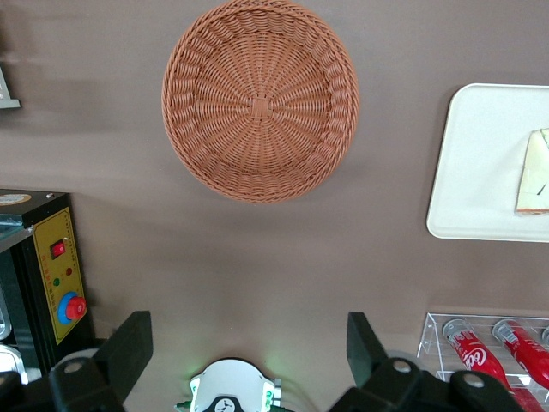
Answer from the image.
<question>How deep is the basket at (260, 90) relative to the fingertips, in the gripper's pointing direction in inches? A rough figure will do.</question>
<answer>16</answer>
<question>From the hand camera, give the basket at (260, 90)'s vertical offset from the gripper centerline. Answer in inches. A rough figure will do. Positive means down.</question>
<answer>-7</answer>
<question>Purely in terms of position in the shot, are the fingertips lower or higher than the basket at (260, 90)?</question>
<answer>lower</answer>
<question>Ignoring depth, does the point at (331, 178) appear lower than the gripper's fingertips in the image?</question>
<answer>no</answer>
